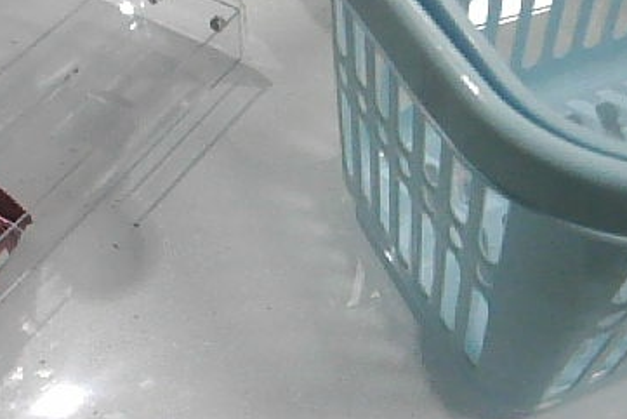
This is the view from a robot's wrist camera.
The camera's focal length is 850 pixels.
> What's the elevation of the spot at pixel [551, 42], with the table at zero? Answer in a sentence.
Its height is 3.0 cm.
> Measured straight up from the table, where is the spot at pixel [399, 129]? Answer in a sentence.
Its height is 11.0 cm.
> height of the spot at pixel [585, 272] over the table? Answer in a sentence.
It's 12.8 cm up.
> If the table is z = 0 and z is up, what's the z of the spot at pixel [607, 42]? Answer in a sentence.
Its height is 1.9 cm.
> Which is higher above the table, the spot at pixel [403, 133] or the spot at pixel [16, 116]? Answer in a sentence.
The spot at pixel [403, 133] is higher.
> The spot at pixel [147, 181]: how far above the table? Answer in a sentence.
It's 0.0 cm up.
